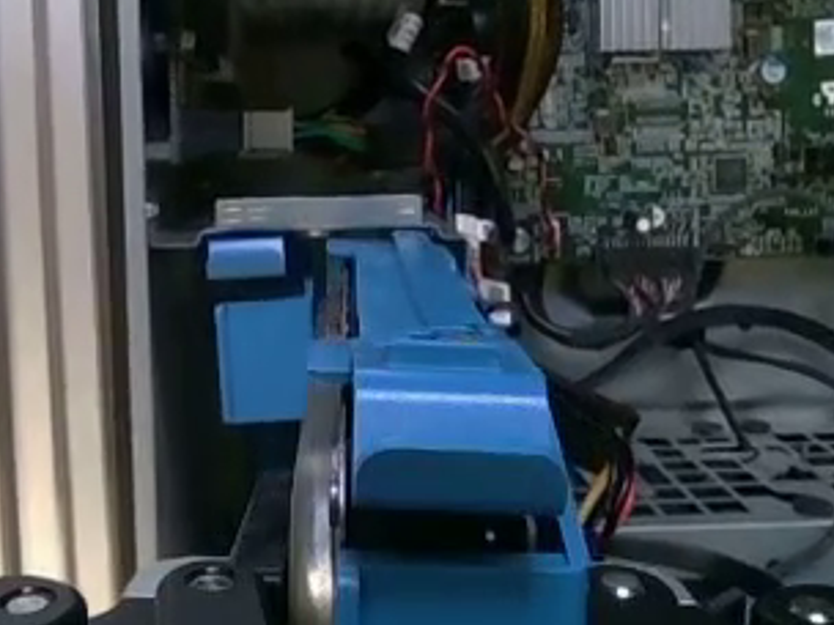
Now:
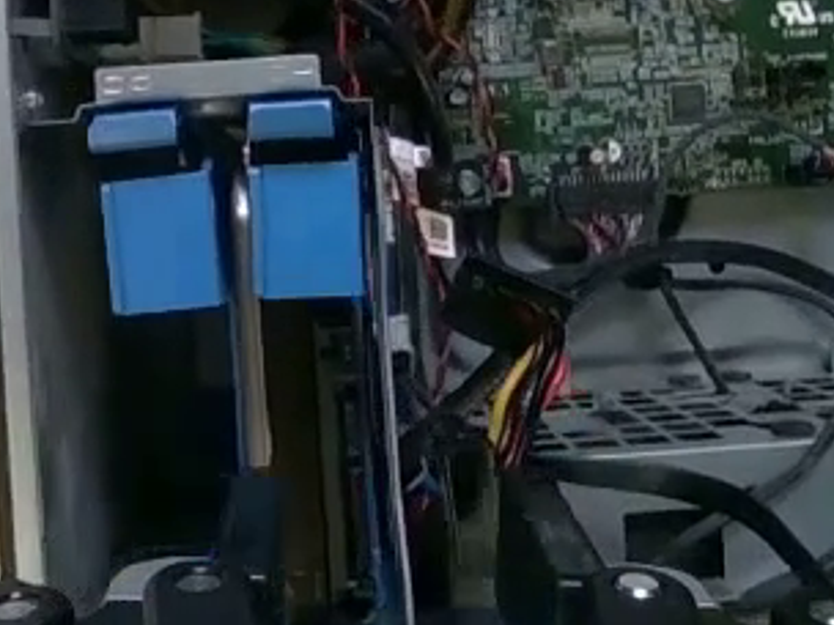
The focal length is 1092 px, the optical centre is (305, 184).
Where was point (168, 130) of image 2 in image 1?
[277, 262]
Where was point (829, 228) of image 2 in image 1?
out of view
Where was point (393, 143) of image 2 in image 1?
[460, 221]
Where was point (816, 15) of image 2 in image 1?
out of view
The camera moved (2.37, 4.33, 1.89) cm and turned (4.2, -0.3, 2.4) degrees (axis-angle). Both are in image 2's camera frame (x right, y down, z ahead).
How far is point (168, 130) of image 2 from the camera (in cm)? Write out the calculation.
Match in image 1: (277, 262)
Lens distortion: small
With the camera's turn undone = (277, 262) rotated by (-4.2, 0.3, -2.4) degrees = (288, 344)
Disparity in y = 344 − 130 = 214 px
Pixels from centre = 344 − 184 = 160 px
Depth = (focal length × move down − pixels from centre × move ahead) / disparity = (1092 × 4.33 − 160 × 1.89) / 214 = (4728.36 − 302.4) / 214 = 4425.96 / 214 = 20.7 cm
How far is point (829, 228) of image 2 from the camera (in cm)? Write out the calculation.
Match in image 1: out of view, so can't triangulate
Depth by eye ≈ 35.9 cm
